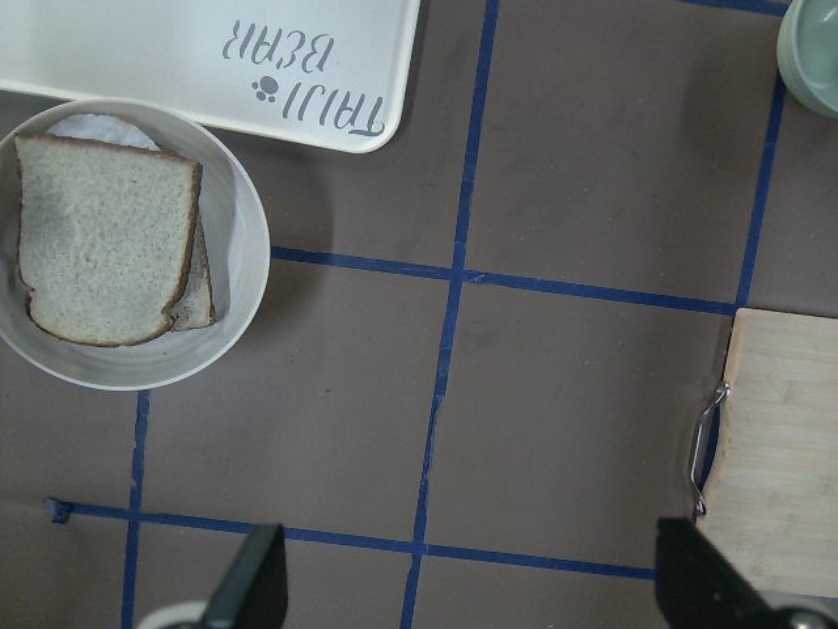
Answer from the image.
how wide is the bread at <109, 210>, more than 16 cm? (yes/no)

No

